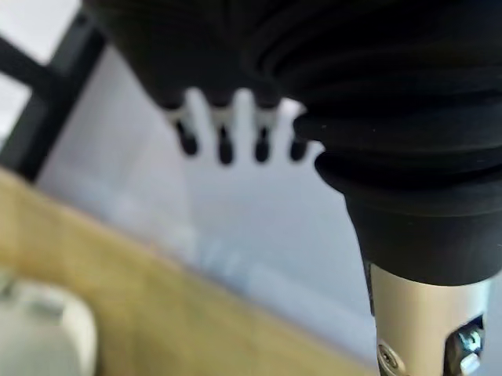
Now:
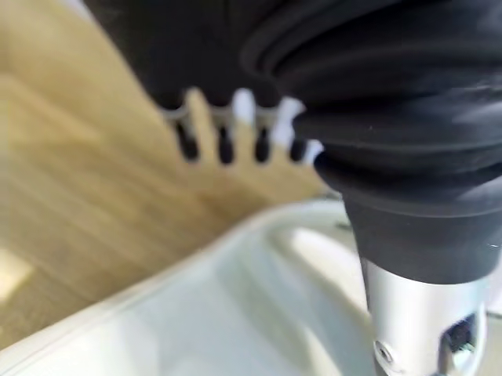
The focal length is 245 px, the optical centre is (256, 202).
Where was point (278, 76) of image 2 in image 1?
on the gripper
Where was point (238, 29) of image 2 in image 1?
on the gripper
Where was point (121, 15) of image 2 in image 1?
on the gripper
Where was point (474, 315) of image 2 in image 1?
on the gripper
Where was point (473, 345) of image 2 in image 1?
moved
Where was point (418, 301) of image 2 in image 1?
moved
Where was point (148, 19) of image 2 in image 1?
on the gripper
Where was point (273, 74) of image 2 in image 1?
on the gripper
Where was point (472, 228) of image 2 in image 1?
on the gripper
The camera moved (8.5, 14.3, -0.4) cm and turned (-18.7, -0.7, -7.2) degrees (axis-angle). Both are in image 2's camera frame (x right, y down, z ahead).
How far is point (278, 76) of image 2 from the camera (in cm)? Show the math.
Same point in image 1: it moves with the camera, so can't triangulate
Depth by eye ≈ 6.2 cm
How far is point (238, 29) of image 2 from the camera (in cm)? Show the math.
Same point in image 1: it moves with the camera, so can't triangulate
Depth by eye ≈ 6.0 cm
